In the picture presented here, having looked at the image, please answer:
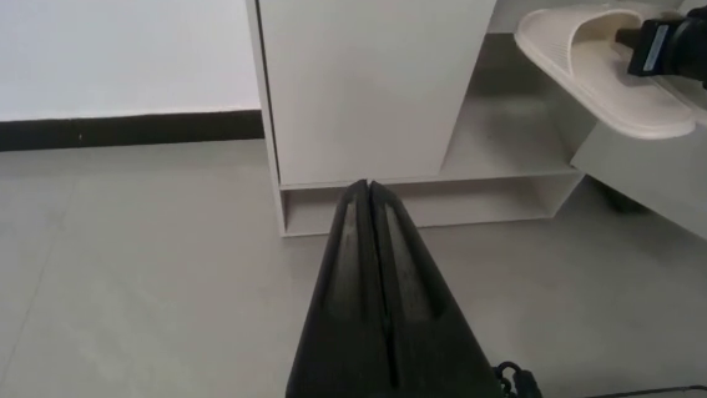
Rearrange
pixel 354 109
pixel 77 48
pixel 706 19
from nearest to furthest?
pixel 706 19
pixel 354 109
pixel 77 48

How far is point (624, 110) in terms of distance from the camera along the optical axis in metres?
0.322

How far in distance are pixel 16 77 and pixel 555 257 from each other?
2.928 ft

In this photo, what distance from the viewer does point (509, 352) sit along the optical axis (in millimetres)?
567

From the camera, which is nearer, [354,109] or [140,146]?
[354,109]

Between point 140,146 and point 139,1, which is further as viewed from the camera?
point 140,146

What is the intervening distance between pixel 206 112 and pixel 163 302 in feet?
1.057

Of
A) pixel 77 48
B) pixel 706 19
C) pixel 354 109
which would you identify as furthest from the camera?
pixel 77 48

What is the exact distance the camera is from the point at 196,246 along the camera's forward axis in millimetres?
620

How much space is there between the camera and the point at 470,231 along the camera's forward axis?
27.03 inches

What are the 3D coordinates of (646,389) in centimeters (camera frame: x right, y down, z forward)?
(39.6, 25.9, 55.7)

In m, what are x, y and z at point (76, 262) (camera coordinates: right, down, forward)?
(-0.415, 0.095, 0.588)

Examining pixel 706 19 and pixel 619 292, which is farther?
pixel 619 292

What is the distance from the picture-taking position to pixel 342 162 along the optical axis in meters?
0.526

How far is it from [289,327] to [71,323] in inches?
11.82

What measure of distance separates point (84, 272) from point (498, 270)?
0.629 metres

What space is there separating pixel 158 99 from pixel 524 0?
55.5cm

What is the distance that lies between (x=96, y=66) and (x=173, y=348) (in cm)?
44.0

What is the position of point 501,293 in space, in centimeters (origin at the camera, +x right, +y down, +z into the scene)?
(22.5, 14.4, 62.5)

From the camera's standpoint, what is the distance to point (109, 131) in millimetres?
684

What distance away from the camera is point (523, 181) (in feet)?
2.439

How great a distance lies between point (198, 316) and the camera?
1.829 feet

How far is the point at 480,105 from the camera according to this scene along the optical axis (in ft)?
2.144
